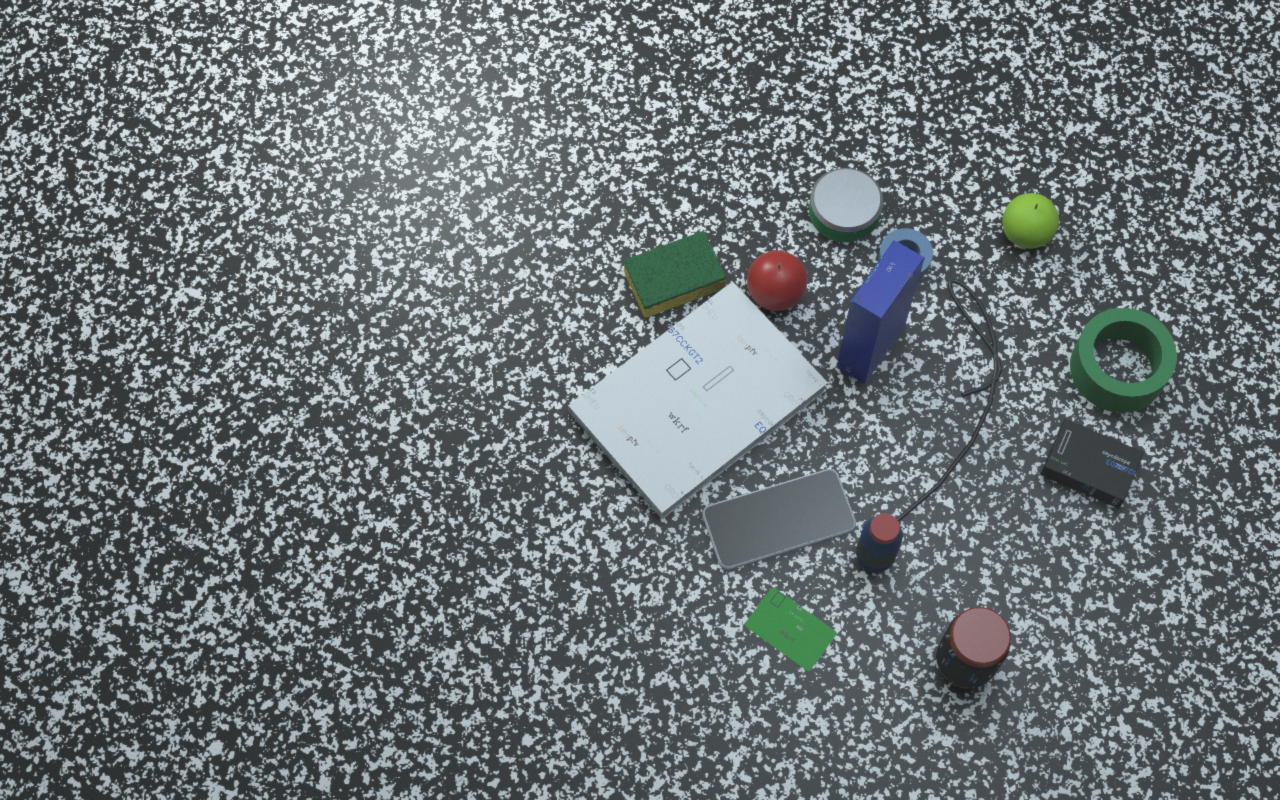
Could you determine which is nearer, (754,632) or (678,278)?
(754,632)

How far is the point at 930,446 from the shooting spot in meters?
1.974

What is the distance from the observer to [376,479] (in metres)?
1.970

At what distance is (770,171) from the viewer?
211.3 centimetres

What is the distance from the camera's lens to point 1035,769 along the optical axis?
1833 millimetres

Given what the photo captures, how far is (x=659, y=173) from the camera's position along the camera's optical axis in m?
2.114

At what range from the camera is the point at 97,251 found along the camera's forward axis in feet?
6.847

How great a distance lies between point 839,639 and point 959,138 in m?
0.642

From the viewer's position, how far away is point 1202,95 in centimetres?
214.3

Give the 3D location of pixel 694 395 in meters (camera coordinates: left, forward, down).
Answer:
(-0.061, 1.977, -0.005)

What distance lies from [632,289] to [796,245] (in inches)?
7.94

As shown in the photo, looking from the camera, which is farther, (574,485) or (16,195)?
(16,195)

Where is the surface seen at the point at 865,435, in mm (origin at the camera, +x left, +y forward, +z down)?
(-253, 1980, 40)

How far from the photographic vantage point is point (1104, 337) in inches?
79.20

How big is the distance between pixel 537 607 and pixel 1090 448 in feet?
2.072

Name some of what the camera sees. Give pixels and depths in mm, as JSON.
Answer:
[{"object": "box", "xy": [1092, 463], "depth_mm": 1934}]

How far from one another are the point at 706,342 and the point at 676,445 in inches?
5.12
